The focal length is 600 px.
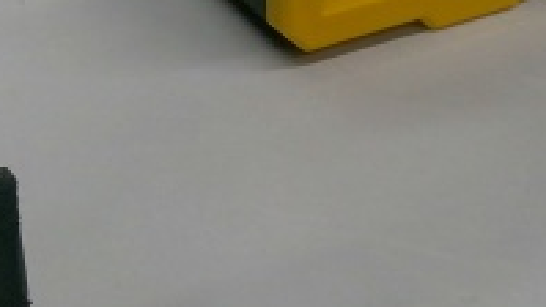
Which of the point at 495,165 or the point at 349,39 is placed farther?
the point at 349,39

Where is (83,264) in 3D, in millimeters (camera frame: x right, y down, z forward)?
(-56, 33, 173)

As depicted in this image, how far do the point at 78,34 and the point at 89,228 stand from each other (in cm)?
13.4

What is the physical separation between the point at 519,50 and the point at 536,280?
13.4 centimetres

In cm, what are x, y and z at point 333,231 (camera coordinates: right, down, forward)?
(1.8, 2.4, 18.3)

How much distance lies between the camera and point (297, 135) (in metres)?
0.22

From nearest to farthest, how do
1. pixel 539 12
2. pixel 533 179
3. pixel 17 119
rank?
pixel 533 179, pixel 17 119, pixel 539 12

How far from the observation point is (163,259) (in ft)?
0.57

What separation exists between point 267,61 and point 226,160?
7.0cm

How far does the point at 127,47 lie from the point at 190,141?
0.08 metres

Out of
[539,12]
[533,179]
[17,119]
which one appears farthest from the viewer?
[539,12]

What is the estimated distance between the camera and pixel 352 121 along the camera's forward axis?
22.8 centimetres

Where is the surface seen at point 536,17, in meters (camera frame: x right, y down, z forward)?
(0.127, -0.066, 0.291)

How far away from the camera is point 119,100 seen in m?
0.24

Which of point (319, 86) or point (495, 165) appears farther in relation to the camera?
point (319, 86)

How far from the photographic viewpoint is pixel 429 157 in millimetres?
211

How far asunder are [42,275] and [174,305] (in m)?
0.04

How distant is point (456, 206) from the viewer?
0.629 ft

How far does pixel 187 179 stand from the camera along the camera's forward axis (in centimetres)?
20.3

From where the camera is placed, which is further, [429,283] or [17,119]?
[17,119]

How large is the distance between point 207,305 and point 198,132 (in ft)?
0.26

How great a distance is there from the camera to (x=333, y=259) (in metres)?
0.17

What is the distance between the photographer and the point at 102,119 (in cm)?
23.0
